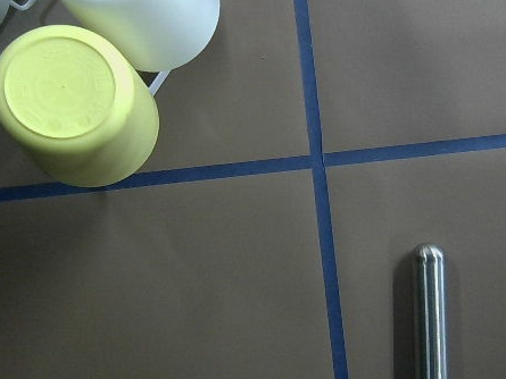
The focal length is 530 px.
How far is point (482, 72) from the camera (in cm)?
38.7
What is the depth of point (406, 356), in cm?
38.2
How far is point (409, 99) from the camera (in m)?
0.385
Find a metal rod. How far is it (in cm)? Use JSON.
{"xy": [430, 289], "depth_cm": 36.5}
